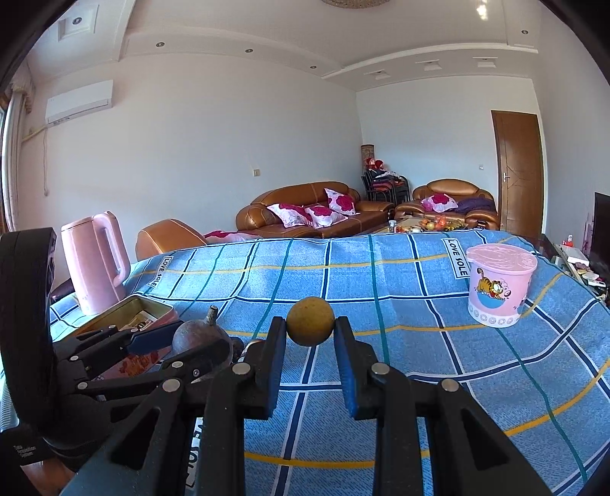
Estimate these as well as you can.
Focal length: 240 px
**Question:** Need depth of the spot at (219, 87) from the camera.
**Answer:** about 6.9 feet

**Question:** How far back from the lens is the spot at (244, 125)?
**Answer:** about 8.1 feet

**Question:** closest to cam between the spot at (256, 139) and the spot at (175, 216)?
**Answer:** the spot at (175, 216)

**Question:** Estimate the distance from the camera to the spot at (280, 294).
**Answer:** about 1.2 feet

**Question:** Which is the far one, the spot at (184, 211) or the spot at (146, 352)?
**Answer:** the spot at (184, 211)

